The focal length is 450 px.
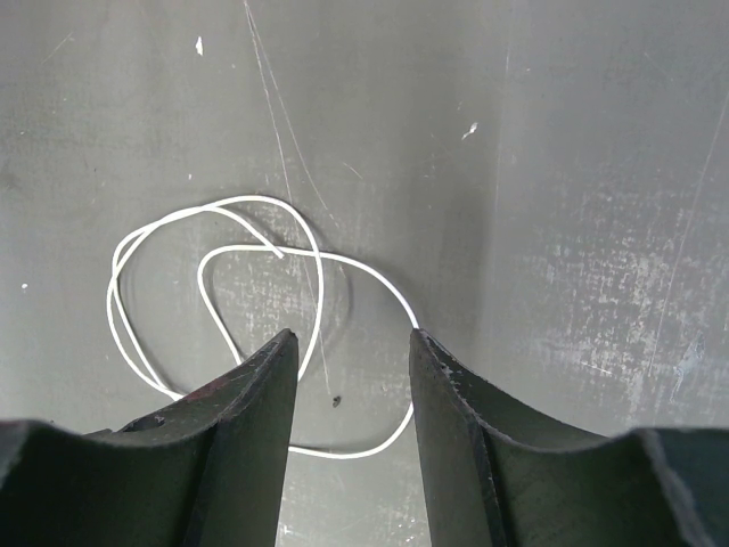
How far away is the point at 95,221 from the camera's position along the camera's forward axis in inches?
8.35

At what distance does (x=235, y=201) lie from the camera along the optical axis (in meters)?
0.188

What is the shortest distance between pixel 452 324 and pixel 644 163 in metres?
0.084

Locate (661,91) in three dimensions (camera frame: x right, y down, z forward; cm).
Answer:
(9.3, -5.8, 13.8)

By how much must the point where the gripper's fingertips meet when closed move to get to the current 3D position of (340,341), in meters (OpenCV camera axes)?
(-0.007, 0.007, 0.039)

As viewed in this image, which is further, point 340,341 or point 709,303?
point 340,341

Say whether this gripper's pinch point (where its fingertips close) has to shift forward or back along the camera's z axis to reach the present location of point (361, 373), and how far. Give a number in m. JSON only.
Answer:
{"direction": "forward", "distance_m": 0.040}

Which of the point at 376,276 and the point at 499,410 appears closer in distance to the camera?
the point at 499,410

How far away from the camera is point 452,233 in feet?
0.543

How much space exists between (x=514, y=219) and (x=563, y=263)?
0.076 ft

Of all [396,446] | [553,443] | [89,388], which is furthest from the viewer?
[89,388]

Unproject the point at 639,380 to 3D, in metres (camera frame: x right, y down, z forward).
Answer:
(0.098, 0.037, 0.158)

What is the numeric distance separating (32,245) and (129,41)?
117 mm

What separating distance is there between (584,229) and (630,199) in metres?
0.017

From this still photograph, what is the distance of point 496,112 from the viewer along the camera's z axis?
0.153 metres

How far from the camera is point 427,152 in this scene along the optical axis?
6.37 inches

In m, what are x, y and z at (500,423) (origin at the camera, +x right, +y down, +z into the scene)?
(0.023, 0.025, 0.075)

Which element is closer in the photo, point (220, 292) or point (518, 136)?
point (518, 136)

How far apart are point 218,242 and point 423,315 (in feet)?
0.309

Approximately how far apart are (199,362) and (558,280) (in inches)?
6.37

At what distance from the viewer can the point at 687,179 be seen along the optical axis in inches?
5.54

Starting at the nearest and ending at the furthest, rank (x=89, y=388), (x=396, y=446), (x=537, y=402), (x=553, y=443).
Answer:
(x=553, y=443) < (x=537, y=402) < (x=396, y=446) < (x=89, y=388)

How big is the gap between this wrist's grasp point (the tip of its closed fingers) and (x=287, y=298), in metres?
0.052

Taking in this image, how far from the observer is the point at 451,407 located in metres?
0.084

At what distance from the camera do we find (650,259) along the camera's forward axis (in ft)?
0.487

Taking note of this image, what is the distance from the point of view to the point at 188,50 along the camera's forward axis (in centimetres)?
18.0

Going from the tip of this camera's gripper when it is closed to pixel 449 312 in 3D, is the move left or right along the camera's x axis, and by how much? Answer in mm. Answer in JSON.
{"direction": "right", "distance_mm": 36}
